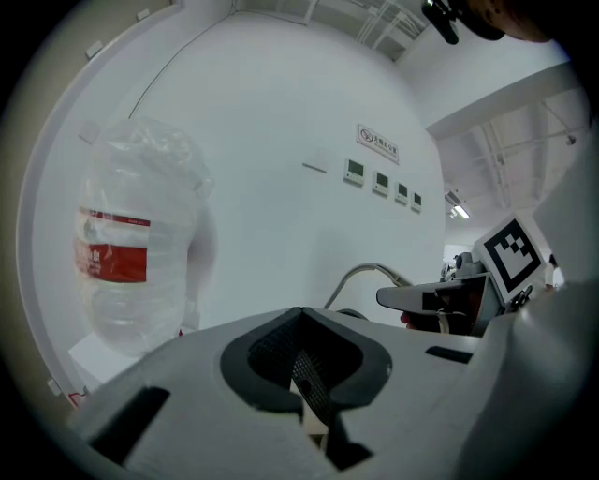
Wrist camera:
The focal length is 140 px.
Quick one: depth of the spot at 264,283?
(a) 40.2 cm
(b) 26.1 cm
(a)

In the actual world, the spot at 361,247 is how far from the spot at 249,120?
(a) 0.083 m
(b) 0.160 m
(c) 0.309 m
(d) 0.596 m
(d)

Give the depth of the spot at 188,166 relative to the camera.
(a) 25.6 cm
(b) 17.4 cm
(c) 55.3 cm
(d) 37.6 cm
(b)

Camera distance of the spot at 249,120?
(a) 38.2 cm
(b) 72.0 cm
(a)

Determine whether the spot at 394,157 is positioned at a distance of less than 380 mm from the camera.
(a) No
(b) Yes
(a)

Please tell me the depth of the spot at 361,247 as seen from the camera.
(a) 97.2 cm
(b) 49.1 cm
(b)

